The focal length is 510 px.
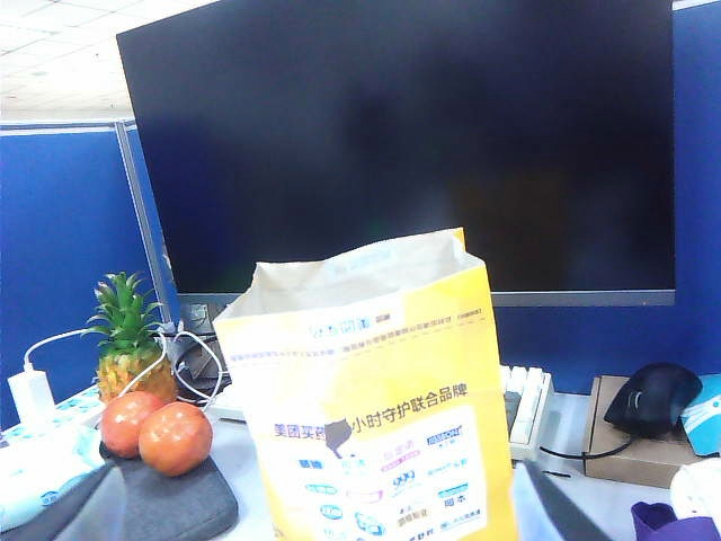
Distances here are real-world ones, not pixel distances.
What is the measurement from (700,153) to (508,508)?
0.427 m

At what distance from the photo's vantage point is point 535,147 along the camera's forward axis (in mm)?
480

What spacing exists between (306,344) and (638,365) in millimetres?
518

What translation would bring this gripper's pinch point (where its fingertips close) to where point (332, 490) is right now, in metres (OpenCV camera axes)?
(-0.010, 0.088, 0.194)

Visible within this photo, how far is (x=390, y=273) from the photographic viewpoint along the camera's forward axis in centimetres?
35.1

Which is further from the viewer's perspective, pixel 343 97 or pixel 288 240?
pixel 288 240

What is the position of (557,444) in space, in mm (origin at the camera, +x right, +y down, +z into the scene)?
(209, 193, 567)

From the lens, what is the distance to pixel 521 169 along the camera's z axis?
0.491 metres

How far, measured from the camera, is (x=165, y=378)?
28.76 inches

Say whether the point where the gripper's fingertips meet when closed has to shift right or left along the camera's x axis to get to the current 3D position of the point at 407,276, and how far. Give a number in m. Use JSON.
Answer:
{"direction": "right", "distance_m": 0.036}

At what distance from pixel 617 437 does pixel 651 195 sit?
0.804ft

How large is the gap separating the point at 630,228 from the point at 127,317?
628 mm

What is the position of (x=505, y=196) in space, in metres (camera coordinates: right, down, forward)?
(0.136, -0.071, 0.505)

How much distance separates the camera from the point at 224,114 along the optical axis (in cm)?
61.6

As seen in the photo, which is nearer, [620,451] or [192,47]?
[620,451]

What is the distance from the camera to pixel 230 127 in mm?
618

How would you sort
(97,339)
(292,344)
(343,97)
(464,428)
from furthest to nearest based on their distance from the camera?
(97,339) > (343,97) > (464,428) > (292,344)

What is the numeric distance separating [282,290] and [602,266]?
1.028 feet

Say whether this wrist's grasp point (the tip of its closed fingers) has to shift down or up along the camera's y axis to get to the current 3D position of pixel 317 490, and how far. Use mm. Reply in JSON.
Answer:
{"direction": "down", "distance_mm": 90}

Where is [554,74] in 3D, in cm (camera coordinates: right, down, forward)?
(16.6, -17.1, 45.5)

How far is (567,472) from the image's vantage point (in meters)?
0.521

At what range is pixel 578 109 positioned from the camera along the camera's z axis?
0.455 metres

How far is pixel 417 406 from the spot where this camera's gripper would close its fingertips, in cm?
18.8

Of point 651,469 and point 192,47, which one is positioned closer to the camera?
point 651,469

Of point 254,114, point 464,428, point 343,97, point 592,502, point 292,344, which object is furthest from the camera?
point 254,114

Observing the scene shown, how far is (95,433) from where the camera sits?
0.642m

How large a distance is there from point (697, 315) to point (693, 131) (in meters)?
0.202
